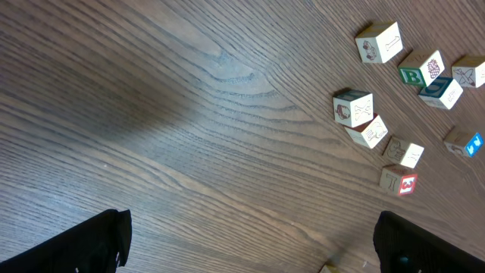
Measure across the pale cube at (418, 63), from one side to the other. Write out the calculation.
True size ~ 4.0 cm
Edges: (409, 55), (434, 79)
Size in the image = sqrt((434 - 409)**2 + (79 - 55)**2) = 35 px
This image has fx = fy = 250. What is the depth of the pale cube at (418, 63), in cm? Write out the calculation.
Depth = focal length * true size / size in the image = 250 * 4.0 / 35 = 28.6 cm
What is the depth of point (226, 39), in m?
0.221
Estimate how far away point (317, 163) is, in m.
0.304
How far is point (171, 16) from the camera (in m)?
0.201
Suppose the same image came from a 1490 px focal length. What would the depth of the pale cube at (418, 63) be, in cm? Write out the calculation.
Depth = focal length * true size / size in the image = 1490 * 4.0 / 35 = 170.3 cm
